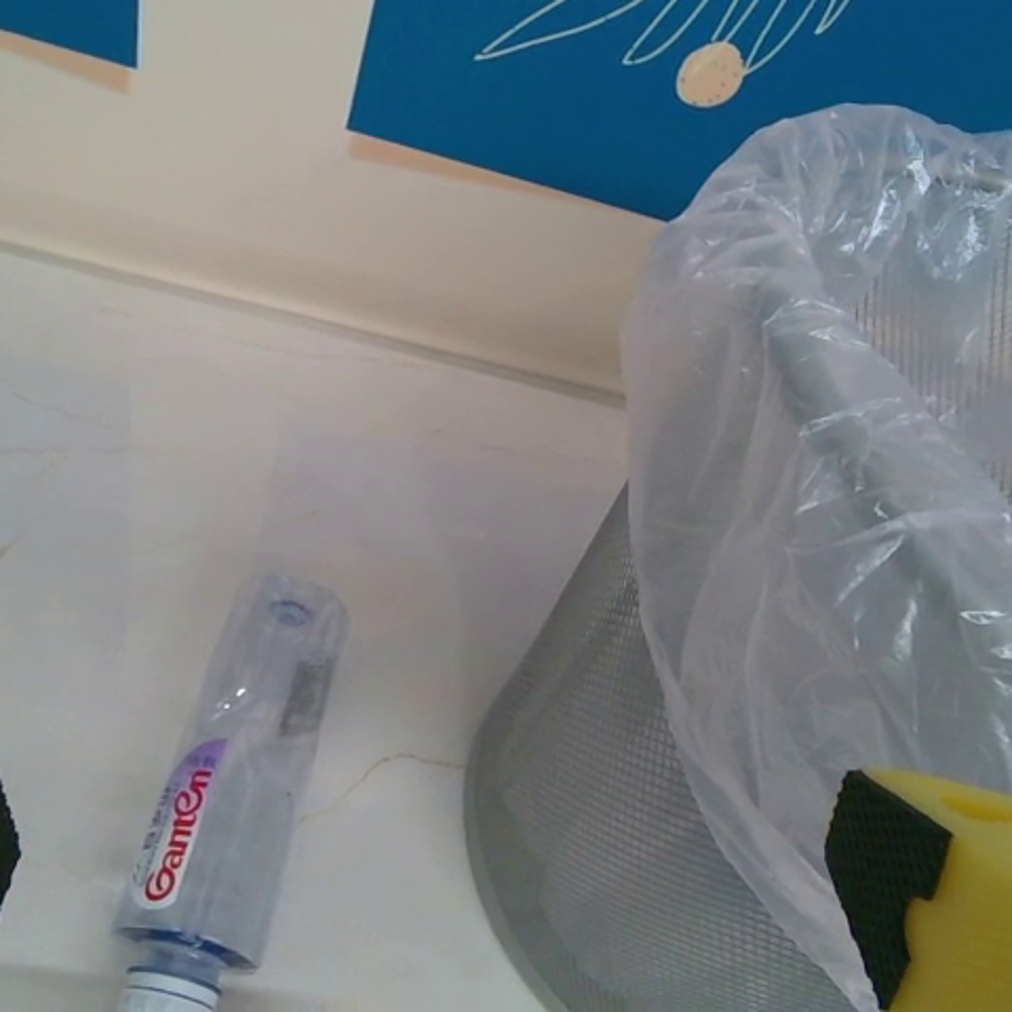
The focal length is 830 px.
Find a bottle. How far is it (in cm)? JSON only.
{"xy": [197, 907], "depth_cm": 28.1}
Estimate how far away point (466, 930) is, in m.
0.35
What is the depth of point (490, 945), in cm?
34.6
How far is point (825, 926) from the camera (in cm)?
17.3
